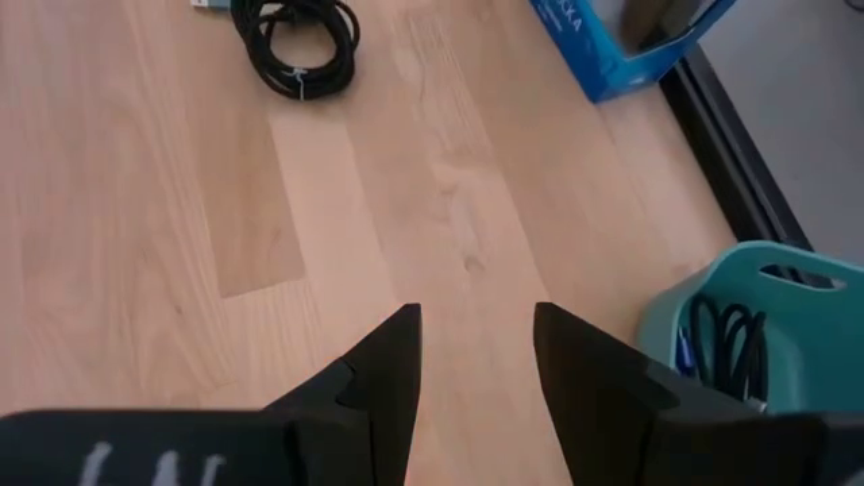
Before grasping the blue controller box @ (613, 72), what lateral and vertical alignment move is needed?
About 11.5 cm right and 6.3 cm up.

How far apart are the fingertips and the teal bin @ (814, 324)?
I'd put it at 27.9 cm.

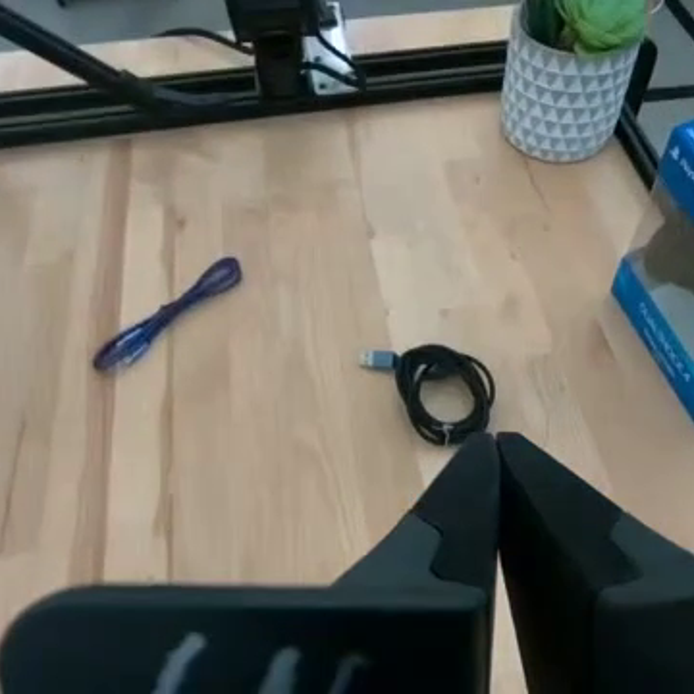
How far apart are the fingertips and the connector @ (378, 359)?
I'd put it at 42.2 cm.

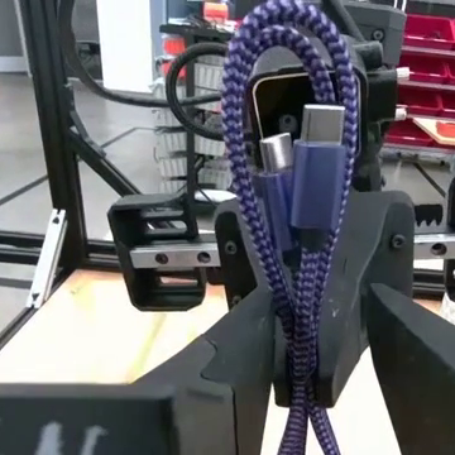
How far apart are the fingertips and the connector @ (319, 178)?
I'd put it at 3.9 cm.

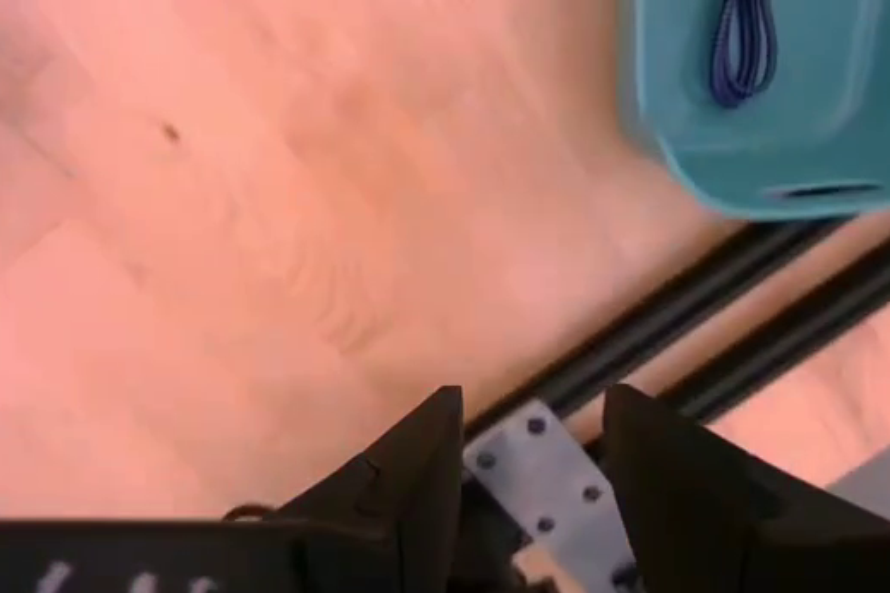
How far apart are the fingertips and the teal bin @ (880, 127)?
I'd put it at 22.0 cm.

